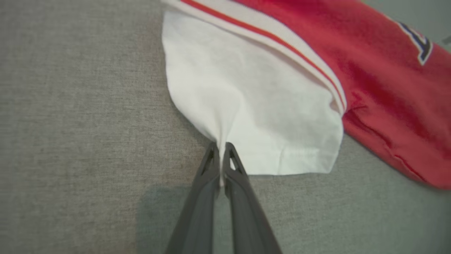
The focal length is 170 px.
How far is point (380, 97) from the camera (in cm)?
14.4
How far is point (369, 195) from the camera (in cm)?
15.7
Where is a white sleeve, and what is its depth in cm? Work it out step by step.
Position in the image: (253, 106)
Endpoints: (166, 72), (340, 145)
Apparent span = √((340 − 166)² + (145 − 72)²) = 189 px
Actual span ≈ 13.2 cm
Distance = focal length × actual span ÷ apparent span = 170 × 13.2 ÷ 189 = 11.9 cm
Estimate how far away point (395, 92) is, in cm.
13.8
